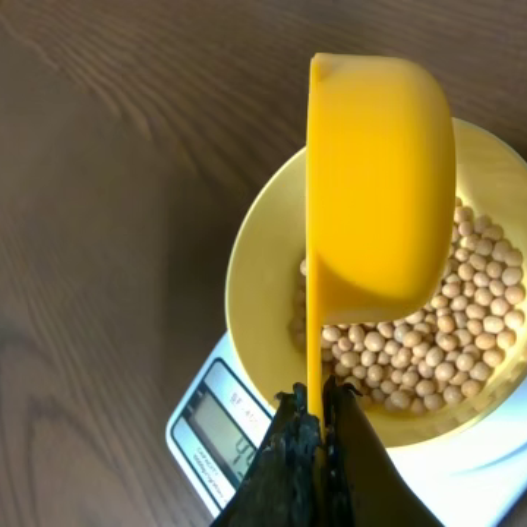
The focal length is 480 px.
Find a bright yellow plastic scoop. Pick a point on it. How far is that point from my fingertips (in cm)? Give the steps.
Where the fingertips would meet: pixel (303, 435), depth ~ 9.5 cm
Bright yellow plastic scoop: pixel (378, 136), depth ~ 9.5 cm
Forward = object depth - fingertip depth = 9.5 - 9.5 = 0.0 cm
Right of the fingertips ~ 1.5 cm
Down from the fingertips ~ -6.0 cm
Total distance = sqrt(forward**2 + right**2 + down**2) = sqrt(0.0**2 + 1.5**2 + (-6.0)**2) = 6.2 cm
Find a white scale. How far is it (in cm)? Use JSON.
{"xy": [470, 473], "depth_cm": 18.0}
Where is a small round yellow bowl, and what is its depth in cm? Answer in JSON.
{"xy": [499, 189], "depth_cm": 15.8}
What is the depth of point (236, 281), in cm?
19.0
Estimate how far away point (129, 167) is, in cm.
39.3
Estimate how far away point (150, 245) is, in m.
0.349
